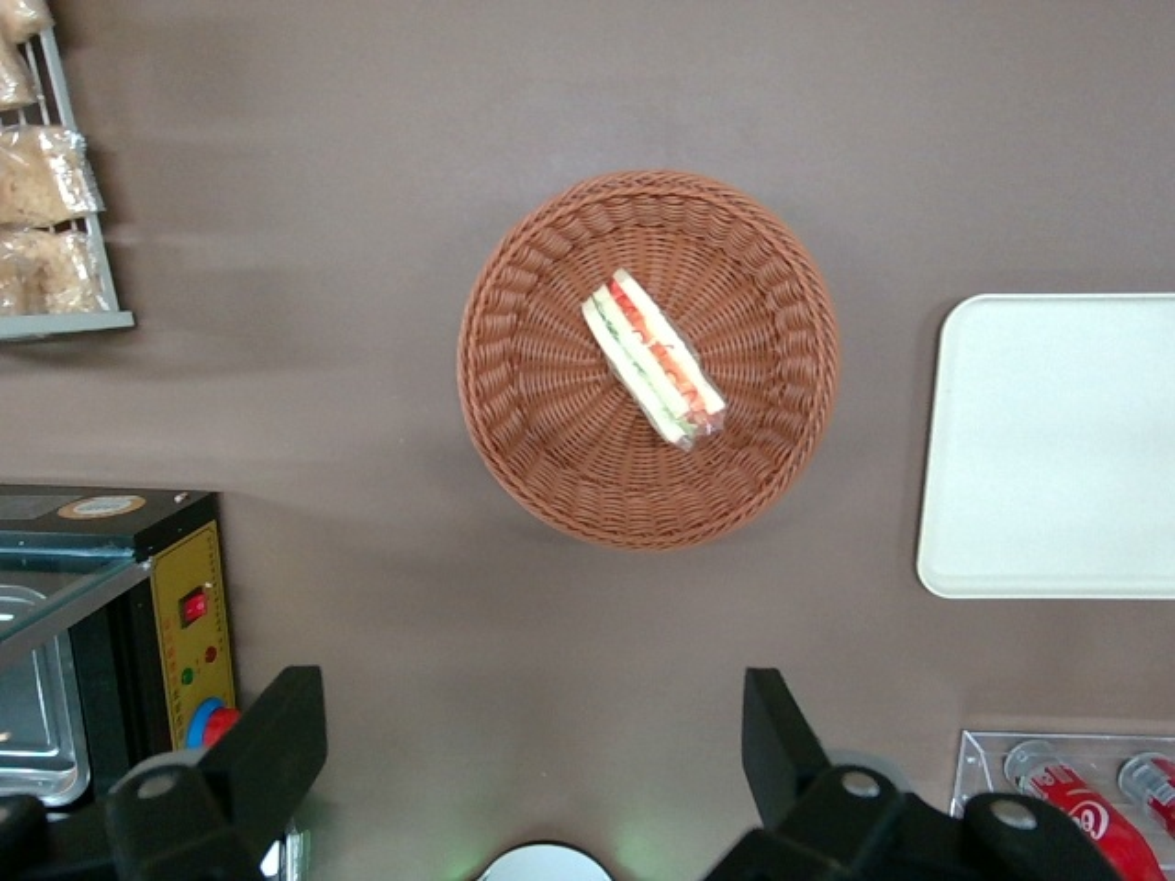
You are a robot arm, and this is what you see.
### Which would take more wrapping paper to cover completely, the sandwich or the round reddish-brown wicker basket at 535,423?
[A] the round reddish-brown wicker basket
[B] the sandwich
A

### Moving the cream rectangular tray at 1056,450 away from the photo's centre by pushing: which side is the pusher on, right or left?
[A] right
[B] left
B

